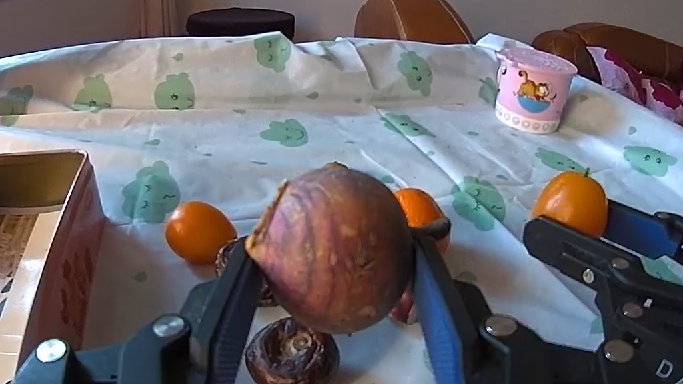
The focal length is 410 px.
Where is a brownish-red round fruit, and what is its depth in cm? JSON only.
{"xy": [330, 243], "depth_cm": 9.8}
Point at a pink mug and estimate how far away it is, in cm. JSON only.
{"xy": [534, 81], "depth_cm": 42.0}
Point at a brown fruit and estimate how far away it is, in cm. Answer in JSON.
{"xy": [293, 361], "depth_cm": 14.1}
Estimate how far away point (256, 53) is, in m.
0.455
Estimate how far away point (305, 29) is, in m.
2.512
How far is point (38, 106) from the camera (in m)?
0.344
